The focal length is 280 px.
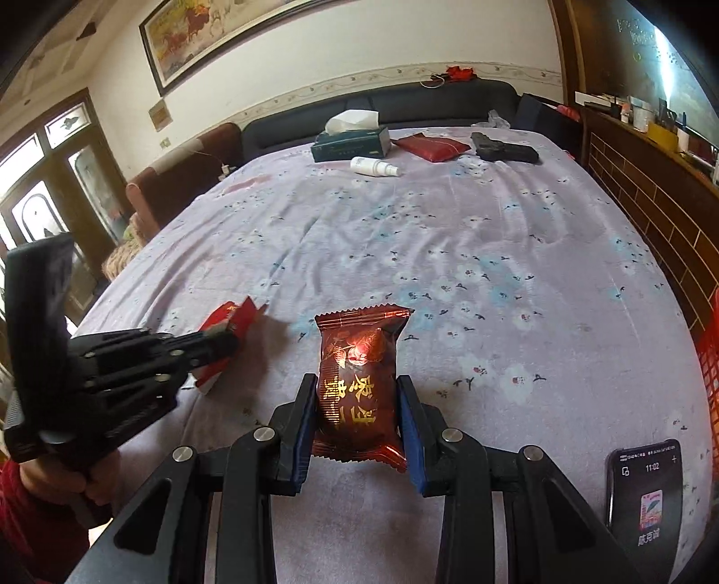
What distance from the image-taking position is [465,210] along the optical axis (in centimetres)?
28.0

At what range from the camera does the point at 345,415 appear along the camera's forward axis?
100mm

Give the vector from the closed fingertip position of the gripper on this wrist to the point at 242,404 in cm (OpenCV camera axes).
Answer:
(-8.1, 3.1, 4.9)

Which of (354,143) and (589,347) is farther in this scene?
(354,143)

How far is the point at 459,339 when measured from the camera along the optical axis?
17.6 cm

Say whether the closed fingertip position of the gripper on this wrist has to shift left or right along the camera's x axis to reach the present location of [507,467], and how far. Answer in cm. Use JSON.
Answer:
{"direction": "right", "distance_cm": 4.5}

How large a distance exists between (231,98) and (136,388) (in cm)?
234.1

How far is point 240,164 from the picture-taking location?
170.4cm

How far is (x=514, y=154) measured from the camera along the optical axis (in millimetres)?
358

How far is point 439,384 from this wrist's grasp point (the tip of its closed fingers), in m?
0.059

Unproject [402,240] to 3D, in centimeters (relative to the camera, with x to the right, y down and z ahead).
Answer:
(4.7, -6.9, 26.4)

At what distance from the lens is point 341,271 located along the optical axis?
253 millimetres

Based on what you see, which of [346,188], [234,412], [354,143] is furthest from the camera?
[354,143]

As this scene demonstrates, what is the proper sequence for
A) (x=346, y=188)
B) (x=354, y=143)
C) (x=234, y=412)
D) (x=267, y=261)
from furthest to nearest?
(x=354, y=143)
(x=346, y=188)
(x=267, y=261)
(x=234, y=412)

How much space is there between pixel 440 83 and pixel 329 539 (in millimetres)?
1722

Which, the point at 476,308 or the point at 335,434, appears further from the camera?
the point at 476,308

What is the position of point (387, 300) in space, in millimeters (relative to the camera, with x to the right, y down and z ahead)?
(26, -8, 214)

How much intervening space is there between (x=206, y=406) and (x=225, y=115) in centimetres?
237.4

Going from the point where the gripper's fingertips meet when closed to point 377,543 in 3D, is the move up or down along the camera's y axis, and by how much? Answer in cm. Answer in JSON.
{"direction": "down", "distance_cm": 8.1}

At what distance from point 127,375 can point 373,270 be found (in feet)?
0.674

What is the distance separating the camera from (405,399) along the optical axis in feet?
0.329

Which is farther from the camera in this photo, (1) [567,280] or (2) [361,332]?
(1) [567,280]

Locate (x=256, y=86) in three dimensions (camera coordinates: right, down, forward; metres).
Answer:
(-0.711, -1.628, 1.413)

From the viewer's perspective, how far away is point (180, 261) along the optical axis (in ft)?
1.204

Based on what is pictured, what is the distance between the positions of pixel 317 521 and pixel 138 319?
33.7 centimetres

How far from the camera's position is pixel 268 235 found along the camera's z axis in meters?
0.343

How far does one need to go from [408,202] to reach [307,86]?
5.811 ft
